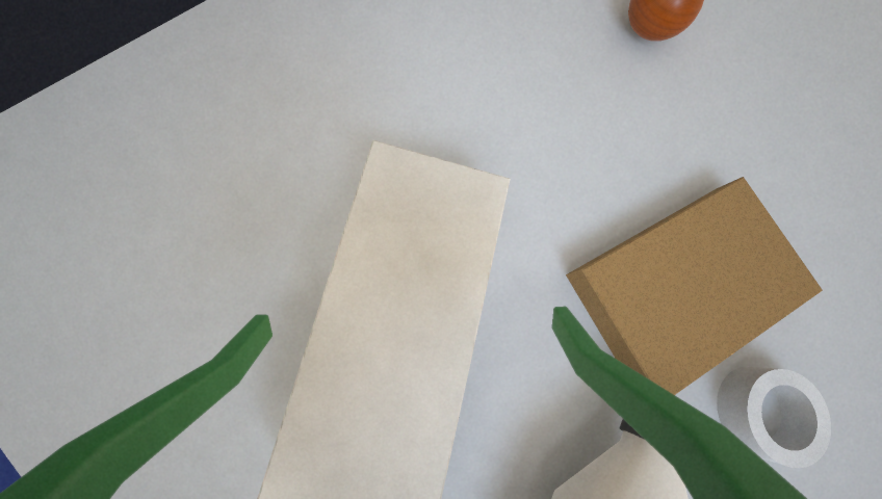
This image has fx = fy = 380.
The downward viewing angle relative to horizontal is 76 degrees.
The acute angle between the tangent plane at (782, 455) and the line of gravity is 89 degrees.
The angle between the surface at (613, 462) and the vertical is 10 degrees.
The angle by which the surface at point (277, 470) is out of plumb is 90 degrees.
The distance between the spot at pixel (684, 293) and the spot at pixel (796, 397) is 9 centimetres.
